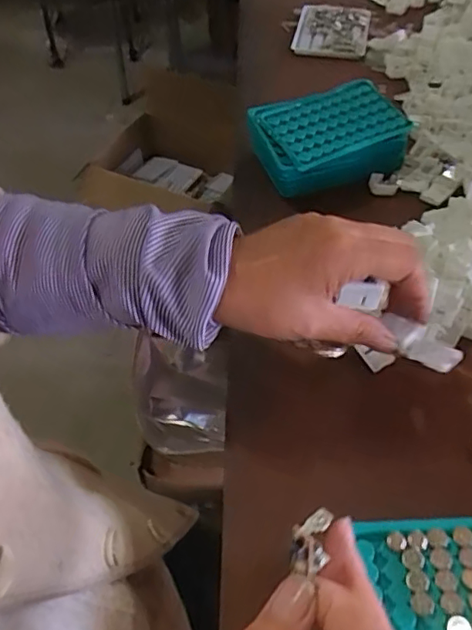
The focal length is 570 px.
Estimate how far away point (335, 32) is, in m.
0.76
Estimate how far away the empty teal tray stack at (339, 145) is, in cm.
56.4
